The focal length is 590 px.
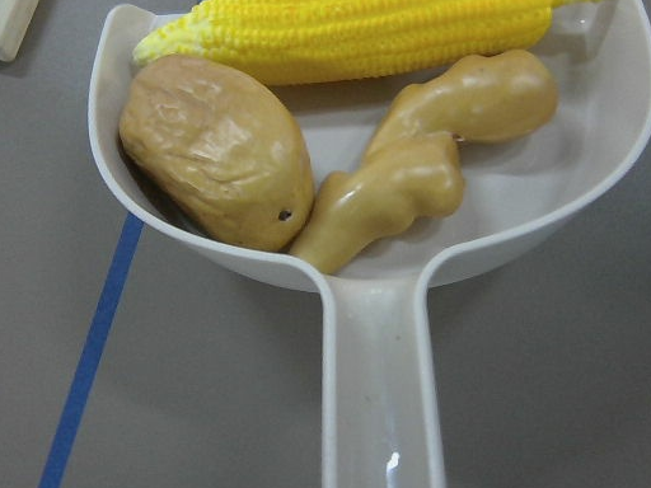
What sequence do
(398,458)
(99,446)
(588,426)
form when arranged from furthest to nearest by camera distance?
1. (99,446)
2. (588,426)
3. (398,458)

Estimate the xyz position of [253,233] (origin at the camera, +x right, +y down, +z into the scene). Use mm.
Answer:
(-26, -4, 218)

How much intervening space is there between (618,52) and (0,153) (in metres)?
0.308

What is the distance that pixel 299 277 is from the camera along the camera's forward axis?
189 millimetres

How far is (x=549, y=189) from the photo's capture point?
8.94 inches

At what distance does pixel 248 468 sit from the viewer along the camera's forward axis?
274 millimetres

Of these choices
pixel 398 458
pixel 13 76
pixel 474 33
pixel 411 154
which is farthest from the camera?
pixel 13 76

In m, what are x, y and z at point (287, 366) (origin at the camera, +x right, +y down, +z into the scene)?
(-0.018, 0.058, 0.283)

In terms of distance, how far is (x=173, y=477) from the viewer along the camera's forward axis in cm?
27.7

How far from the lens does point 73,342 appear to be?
0.974 feet

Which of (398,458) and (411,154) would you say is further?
(411,154)

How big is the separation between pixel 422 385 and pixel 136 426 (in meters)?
0.185

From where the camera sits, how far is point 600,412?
0.263 m

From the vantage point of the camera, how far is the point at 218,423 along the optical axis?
0.919 ft

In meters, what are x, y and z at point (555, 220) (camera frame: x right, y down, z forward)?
(0.071, -0.007, 0.181)

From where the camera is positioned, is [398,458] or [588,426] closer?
[398,458]

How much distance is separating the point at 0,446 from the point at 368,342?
22.2cm

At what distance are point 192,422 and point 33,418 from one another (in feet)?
0.258

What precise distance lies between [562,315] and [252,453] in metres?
0.158

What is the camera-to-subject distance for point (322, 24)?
236 millimetres

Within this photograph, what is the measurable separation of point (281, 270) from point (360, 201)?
43 mm

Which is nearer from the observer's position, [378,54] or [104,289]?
[378,54]

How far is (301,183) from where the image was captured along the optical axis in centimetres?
21.9
